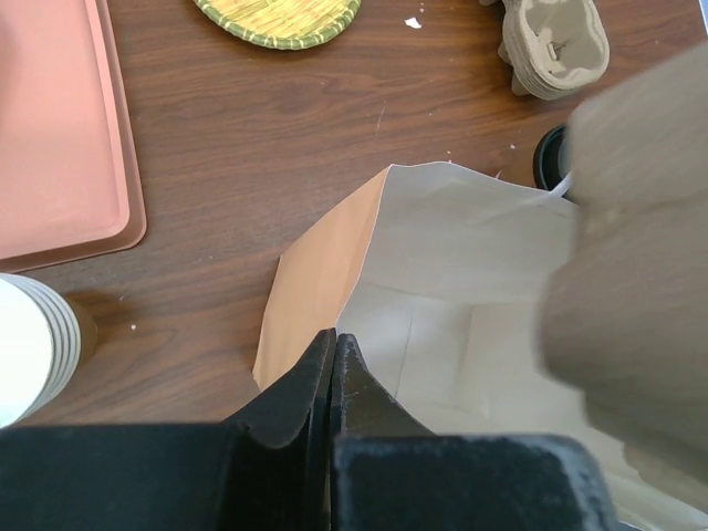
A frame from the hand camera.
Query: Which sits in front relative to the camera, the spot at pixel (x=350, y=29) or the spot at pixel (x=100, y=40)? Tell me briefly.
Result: The spot at pixel (x=100, y=40) sits closer.
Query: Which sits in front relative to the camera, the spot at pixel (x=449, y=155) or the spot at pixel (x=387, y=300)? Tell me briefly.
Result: The spot at pixel (x=387, y=300) sits closer.
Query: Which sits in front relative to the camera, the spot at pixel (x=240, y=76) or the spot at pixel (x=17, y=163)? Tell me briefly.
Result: The spot at pixel (x=17, y=163) sits closer.
